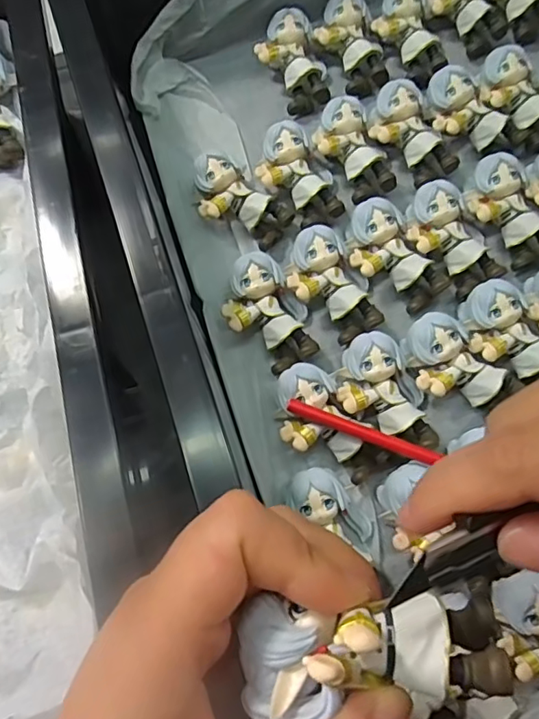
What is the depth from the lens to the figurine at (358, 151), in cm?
30.7
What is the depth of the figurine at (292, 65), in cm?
32.9
